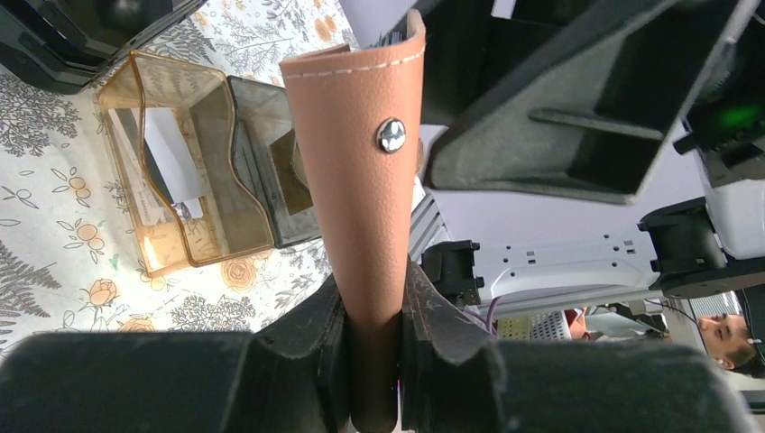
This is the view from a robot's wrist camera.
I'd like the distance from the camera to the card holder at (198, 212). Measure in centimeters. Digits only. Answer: 34.8
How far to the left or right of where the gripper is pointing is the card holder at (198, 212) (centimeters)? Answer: left 16.6
